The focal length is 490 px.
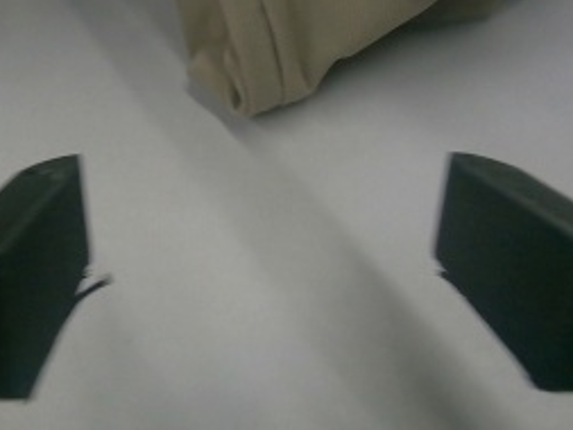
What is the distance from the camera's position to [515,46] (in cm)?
17.1

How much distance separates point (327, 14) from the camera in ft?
0.52

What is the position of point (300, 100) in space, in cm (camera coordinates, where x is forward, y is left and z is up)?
(17.6, -0.4, 4.1)

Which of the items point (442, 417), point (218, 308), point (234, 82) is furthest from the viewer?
point (234, 82)

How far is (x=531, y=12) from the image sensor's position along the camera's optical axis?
0.575 ft

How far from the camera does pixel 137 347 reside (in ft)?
0.48

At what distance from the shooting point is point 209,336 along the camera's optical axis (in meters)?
0.15

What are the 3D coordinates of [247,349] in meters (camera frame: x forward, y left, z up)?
(0.142, 0.011, -0.039)

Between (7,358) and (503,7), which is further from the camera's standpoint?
(503,7)

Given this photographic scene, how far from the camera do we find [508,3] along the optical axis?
7.02 inches

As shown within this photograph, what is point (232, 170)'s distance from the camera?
0.17m

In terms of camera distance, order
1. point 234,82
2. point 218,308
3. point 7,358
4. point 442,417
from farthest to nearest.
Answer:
point 234,82, point 218,308, point 442,417, point 7,358

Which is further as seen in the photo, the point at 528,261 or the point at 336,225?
the point at 336,225

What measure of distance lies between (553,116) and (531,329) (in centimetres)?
10.2

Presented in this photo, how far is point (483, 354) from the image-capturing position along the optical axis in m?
0.13

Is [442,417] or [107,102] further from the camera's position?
[107,102]

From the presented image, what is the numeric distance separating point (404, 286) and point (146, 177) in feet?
0.31

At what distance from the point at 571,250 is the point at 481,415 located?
0.239 feet

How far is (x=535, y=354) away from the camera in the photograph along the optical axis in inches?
3.14

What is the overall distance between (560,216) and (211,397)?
0.331 feet

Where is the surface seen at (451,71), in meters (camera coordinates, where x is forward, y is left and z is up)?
(0.171, -0.055, 0.049)
